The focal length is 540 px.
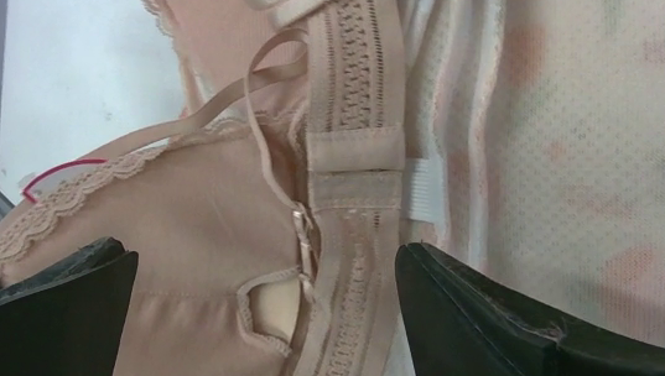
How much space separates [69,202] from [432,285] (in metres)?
0.143

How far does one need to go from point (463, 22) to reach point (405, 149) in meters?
0.046

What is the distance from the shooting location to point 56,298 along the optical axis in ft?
0.308

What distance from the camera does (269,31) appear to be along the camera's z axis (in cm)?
21.6

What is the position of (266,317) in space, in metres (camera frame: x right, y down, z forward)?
(-0.027, 0.052, 0.216)

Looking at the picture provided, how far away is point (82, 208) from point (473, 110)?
0.147m

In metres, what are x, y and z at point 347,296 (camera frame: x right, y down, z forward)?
(0.005, 0.037, 0.187)

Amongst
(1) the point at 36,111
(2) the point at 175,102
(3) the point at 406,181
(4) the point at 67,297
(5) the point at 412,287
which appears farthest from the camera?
(1) the point at 36,111

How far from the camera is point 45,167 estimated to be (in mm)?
497

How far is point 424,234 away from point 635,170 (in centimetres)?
6.6

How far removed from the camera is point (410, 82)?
19.1cm

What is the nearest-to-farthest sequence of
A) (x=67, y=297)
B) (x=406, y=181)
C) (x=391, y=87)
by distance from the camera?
1. (x=67, y=297)
2. (x=391, y=87)
3. (x=406, y=181)

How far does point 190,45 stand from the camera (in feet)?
0.800

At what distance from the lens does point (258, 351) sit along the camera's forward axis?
0.212 m

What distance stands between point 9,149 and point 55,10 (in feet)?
0.628

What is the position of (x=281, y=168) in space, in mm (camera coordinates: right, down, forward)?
(-20, -7, 202)

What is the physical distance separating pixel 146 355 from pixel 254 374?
0.140 feet

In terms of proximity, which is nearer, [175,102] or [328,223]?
[328,223]

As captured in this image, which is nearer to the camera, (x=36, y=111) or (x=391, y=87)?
(x=391, y=87)

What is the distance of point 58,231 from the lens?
0.642 feet

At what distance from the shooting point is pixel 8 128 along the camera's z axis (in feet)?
1.890

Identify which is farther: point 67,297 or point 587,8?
point 587,8

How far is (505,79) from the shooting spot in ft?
0.634
